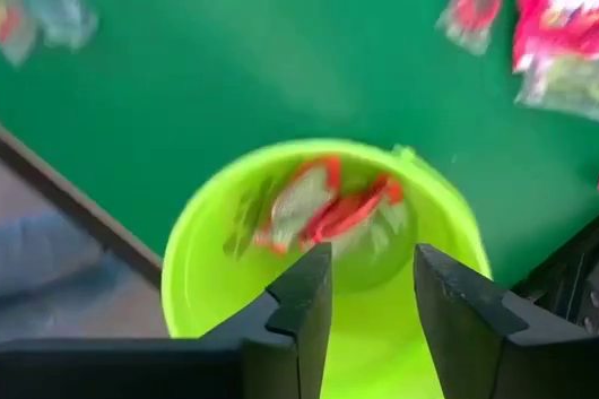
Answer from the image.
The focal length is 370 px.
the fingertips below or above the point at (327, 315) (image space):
above
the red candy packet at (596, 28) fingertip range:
22 centimeters
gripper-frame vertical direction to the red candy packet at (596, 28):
up
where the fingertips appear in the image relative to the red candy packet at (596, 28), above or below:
below
